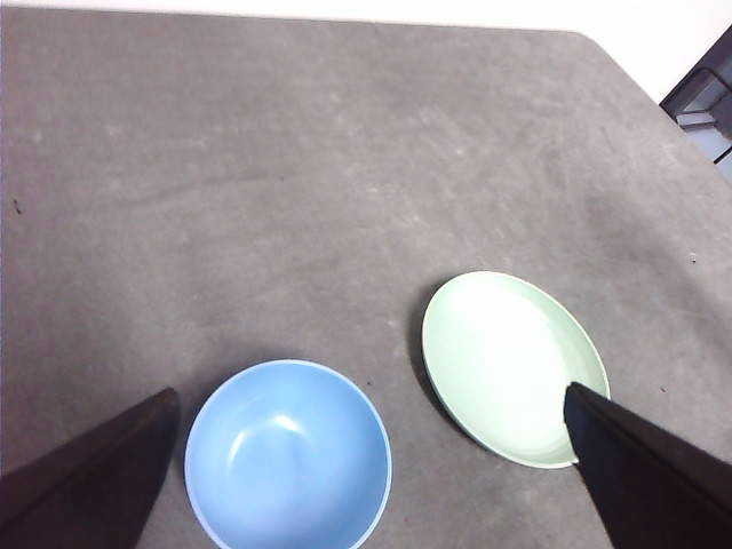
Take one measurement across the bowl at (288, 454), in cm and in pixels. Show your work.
Physical size ≈ 13.8 cm
Edge pixels: (185, 454), (389, 454)
Size in pixels = 389 - 185 = 204 px
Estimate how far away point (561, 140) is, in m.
0.805
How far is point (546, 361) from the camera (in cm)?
53.4
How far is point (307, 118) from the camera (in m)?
0.622
